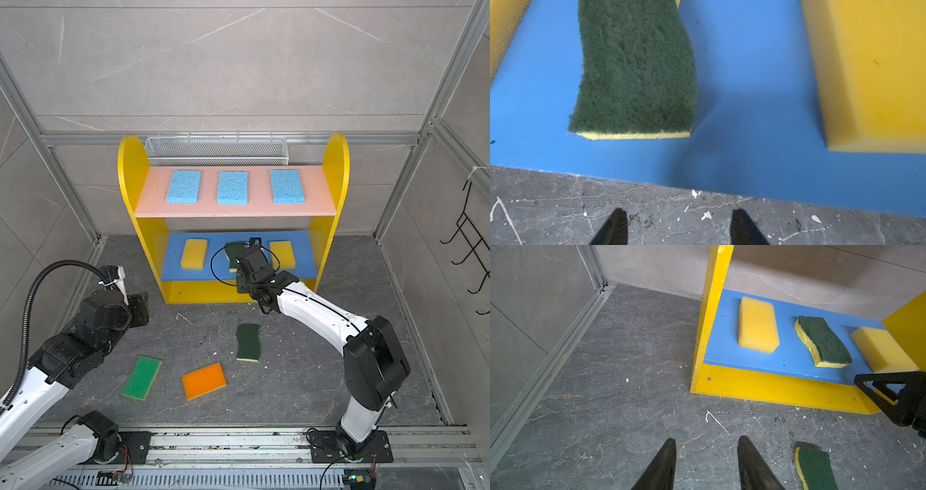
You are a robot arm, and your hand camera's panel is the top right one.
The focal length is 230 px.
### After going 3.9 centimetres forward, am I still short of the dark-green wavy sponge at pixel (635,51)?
yes

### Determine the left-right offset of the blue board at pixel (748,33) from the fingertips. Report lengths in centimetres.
Best guess: 4.8 centimetres to the right.

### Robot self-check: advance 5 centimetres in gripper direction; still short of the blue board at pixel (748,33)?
yes

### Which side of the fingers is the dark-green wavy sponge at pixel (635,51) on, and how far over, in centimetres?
2.4 centimetres to the left, more or less.

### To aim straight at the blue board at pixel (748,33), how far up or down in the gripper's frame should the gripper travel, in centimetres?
Go 5.0 centimetres up.

